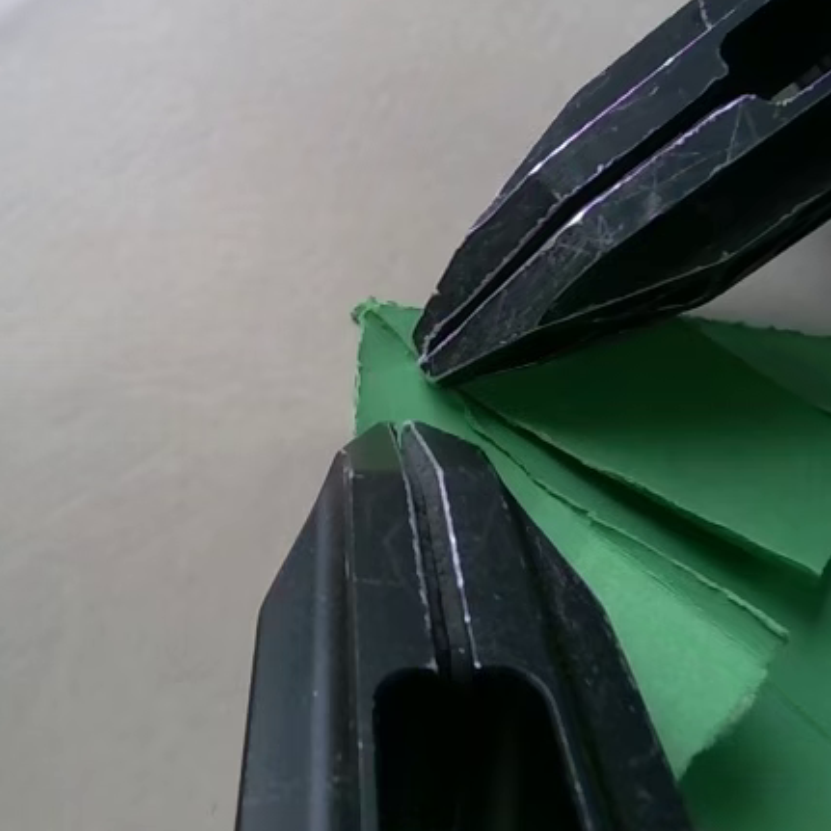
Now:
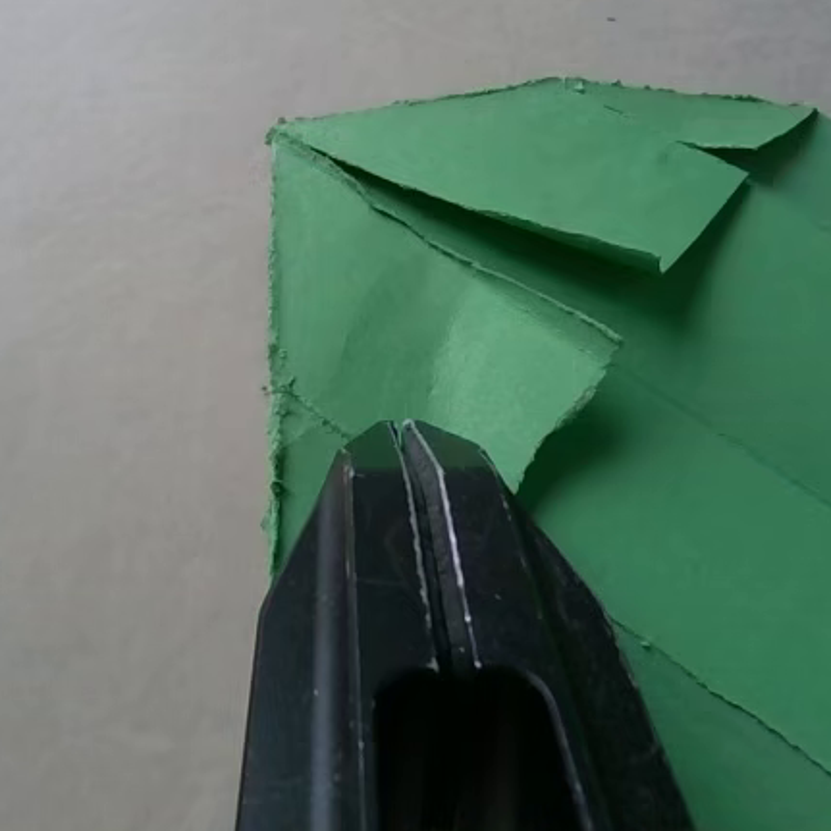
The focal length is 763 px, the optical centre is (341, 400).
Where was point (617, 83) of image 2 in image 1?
[740, 324]
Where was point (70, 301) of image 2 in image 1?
[117, 527]
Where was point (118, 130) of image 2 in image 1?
[190, 305]
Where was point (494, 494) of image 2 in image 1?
on the gripper
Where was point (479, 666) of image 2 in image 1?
on the gripper
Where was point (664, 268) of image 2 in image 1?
[818, 576]
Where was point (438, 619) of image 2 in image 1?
on the gripper
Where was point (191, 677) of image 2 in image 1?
out of view
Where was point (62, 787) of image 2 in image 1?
out of view
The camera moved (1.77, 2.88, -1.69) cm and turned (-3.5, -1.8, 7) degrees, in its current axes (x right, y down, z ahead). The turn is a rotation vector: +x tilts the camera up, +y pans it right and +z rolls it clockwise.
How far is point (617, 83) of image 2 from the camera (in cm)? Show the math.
In image 1: (740, 324)
Lens distortion: small
Without the rotation = (740, 324) rotated by (3.5, 1.8, -7) degrees = (760, 224)
Disparity in x = 760 - 617 = 143 px
Pixels from centre = 760 - 341 = 419 px
Depth = (focal length * move right - pixels from centre * move ahead) / disparity = (763 * 1.77 - 419 * (-1.69)) / 143 = (1350.51 - (-708.11)) / 143 = 2058.62 / 143 = 14.4 cm
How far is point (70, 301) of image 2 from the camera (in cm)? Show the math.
In image 1: (117, 527)
Lens distortion: small
Without the rotation = (117, 527) rotated by (3.5, 1.8, -7) degrees = (159, 503)
Disparity in y = 503 - 301 = 202 px
Pixels from centre = 503 - 400 = 103 px
Depth = (focal length * move down - pixels from centre * move ahead) / disparity = (763 * 2.88 - 103 * (-1.69)) / 202 = (2197.44 - (-174.07)) / 202 = 2371.51 / 202 = 11.7 cm
